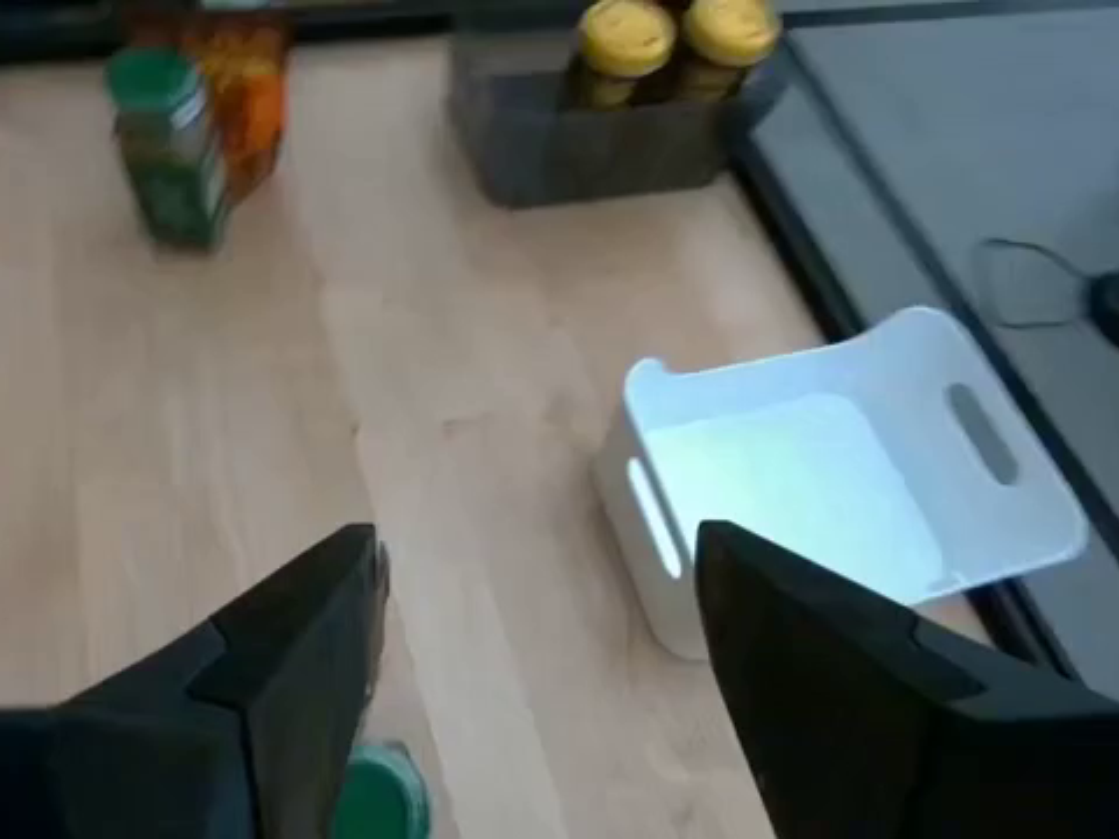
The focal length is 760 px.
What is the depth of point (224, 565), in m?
0.363
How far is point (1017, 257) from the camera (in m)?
1.750
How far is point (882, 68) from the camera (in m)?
2.018
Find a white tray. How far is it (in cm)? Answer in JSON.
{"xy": [859, 446], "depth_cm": 43.4}
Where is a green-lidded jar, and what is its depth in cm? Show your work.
Pixel: (164, 115)
Edge pixels: (146, 49), (194, 249)
Apparent size = √((194 − 146)² + (249 − 49)²) = 206 px
True size ≈ 10.5 cm
Depth = focal length × true size ÷ apparent size = 760 × 10.5 ÷ 206 = 38.7 cm
